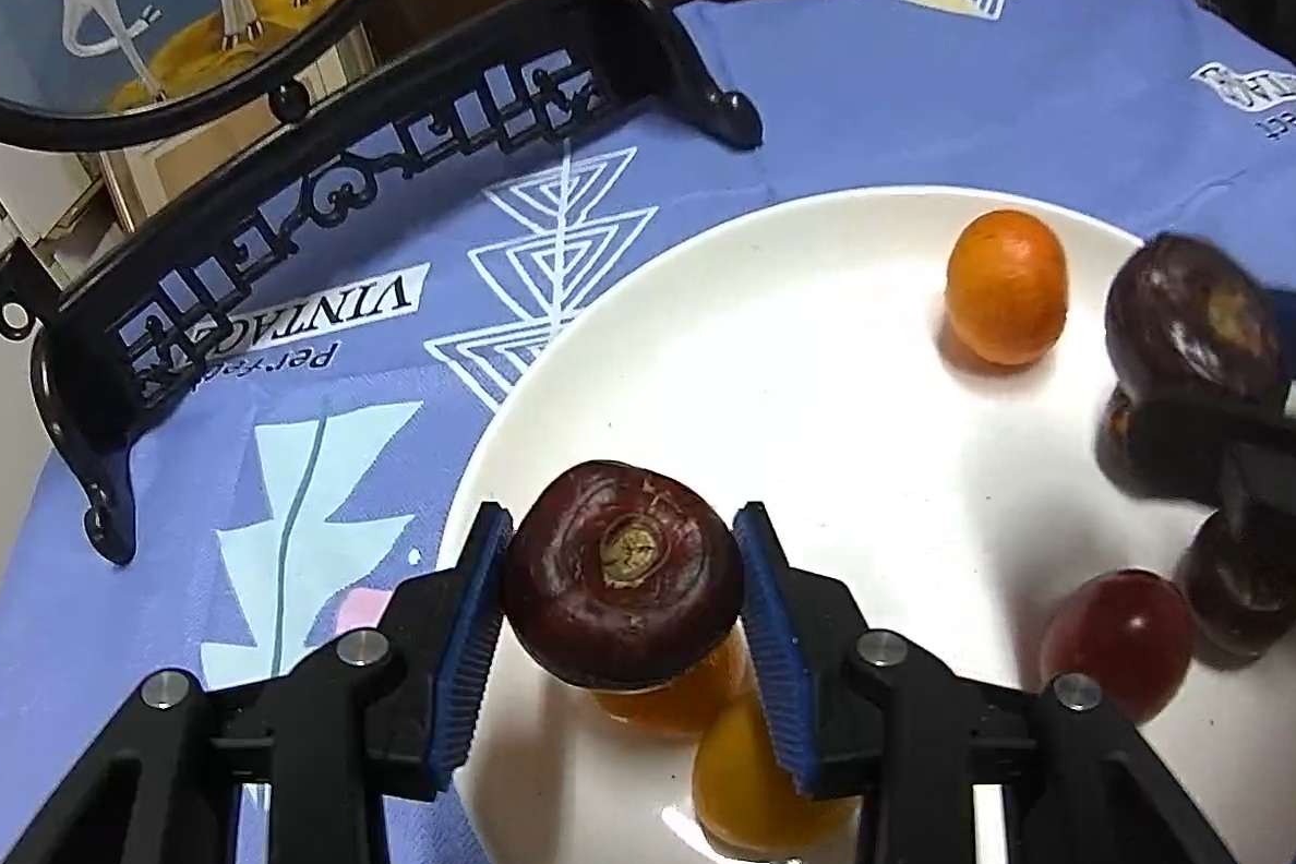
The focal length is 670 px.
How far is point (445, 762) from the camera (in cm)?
6.7
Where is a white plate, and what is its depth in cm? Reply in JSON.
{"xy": [770, 360], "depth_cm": 21.3}
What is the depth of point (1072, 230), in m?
0.187
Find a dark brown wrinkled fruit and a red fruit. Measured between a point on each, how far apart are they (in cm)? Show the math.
Dark brown wrinkled fruit: pixel (625, 572), depth ≈ 10.3 cm
Red fruit: pixel (1122, 631), depth ≈ 9.9 cm
Offset in the image plane ≈ 10.3 cm
Depth offset = 10.3 - 9.9 = 0.4 cm
Straight-line distance = √(offset in the image plane² + depth offset²) = √(10.3² + 0.4²) = 10.3 cm
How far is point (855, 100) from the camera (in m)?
0.326
